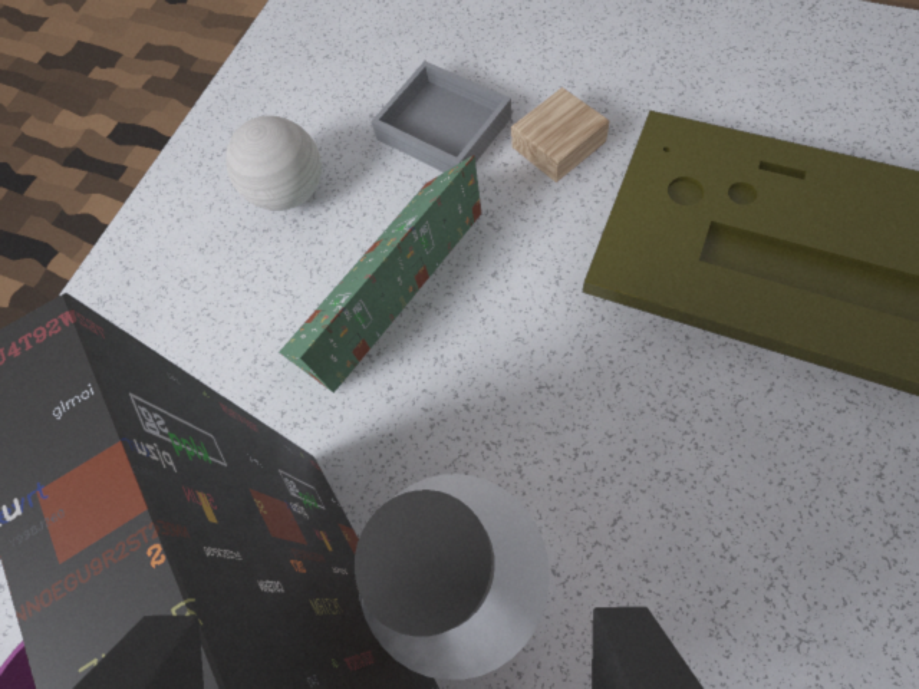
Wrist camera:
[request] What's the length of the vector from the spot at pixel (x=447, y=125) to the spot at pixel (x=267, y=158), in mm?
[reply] about 123 mm
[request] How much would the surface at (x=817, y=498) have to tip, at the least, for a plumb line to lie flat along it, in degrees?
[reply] about 90 deg
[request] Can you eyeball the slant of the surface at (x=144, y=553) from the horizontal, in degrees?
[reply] about 0 deg
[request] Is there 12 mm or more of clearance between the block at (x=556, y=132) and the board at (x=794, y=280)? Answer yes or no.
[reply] yes
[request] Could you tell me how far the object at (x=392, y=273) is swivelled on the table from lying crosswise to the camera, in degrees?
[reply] about 53 deg
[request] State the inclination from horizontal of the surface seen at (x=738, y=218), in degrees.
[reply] about 1 deg
